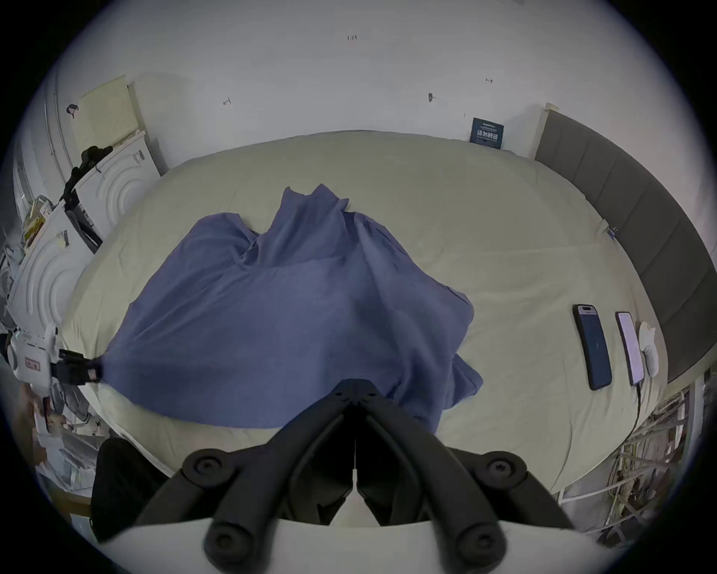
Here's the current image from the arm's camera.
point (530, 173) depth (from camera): 53.0 cm
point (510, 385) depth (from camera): 19.3 cm
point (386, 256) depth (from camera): 27.8 cm
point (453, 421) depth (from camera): 18.1 cm
